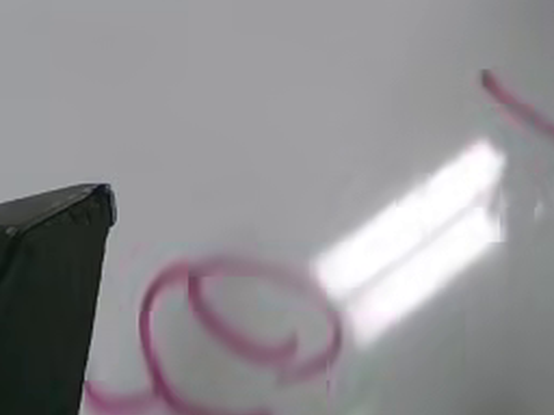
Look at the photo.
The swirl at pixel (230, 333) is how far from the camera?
around 14.0 centimeters
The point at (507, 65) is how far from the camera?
around 16.2 centimeters
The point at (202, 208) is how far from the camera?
around 14.8 centimeters
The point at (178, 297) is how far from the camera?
around 14.2 centimeters
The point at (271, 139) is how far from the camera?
around 15.3 centimeters
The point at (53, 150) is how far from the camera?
around 14.9 centimeters
